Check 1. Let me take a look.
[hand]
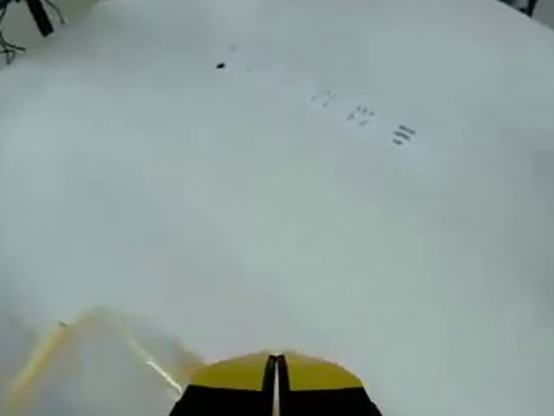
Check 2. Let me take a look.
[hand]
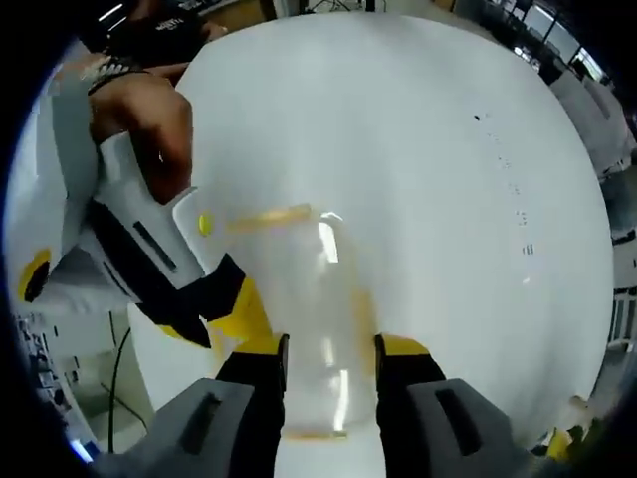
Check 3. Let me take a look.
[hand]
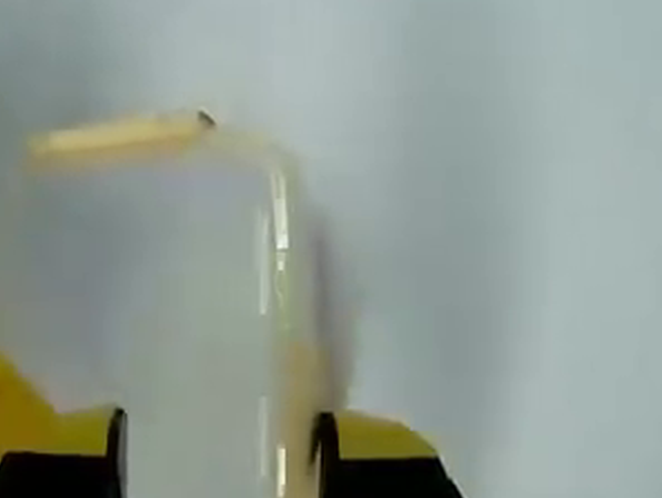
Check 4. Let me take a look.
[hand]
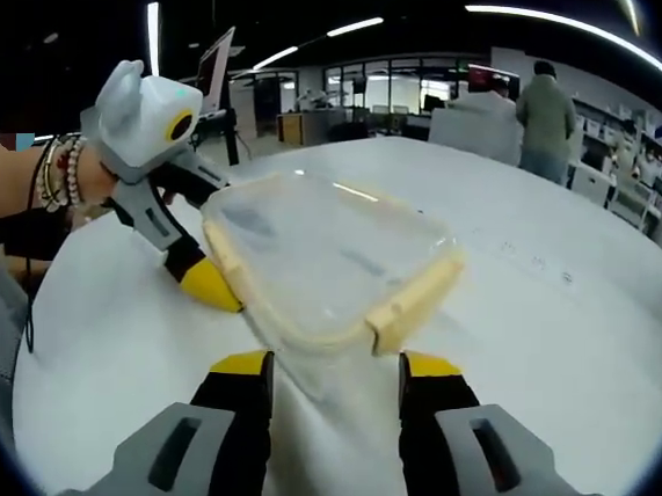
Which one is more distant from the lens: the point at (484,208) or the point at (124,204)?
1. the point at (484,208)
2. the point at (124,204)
1
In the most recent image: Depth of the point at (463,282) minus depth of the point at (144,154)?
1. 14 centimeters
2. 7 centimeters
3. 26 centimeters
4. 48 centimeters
2
